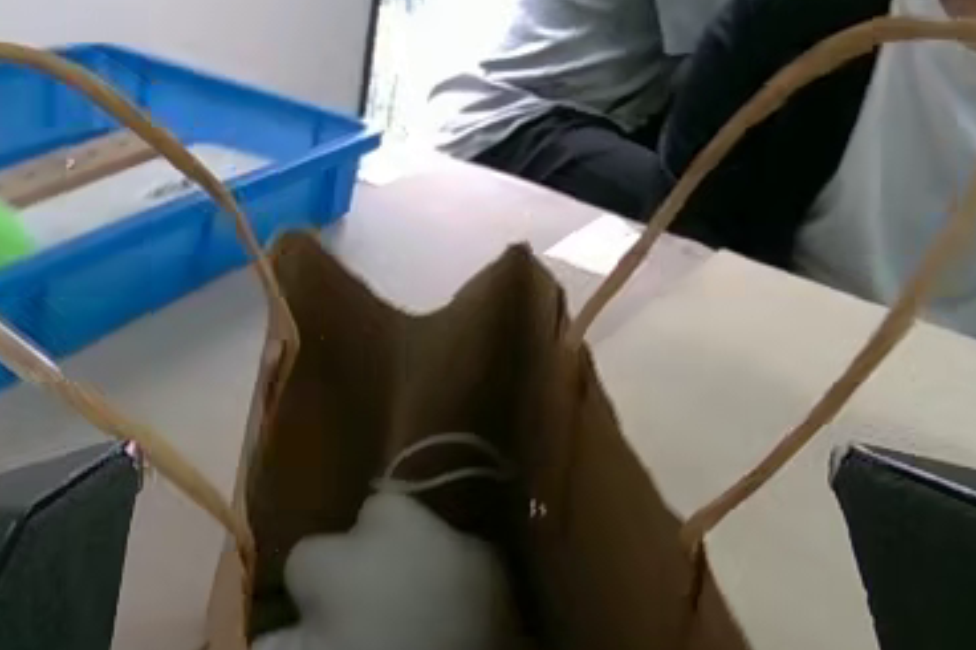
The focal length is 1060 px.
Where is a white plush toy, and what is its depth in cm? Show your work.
Pixel: (401, 635)
Endpoints: (281, 630), (513, 609)
Apparent size = √((513 − 281)² + (630 − 609)²) = 233 px
Physical size ≈ 6.4 cm
Depth = focal length × physical size / apparent size = 1060 × 6.4 / 233 = 29.1 cm
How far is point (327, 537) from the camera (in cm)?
29.4
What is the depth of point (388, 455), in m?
0.305
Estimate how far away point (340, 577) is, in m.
0.280
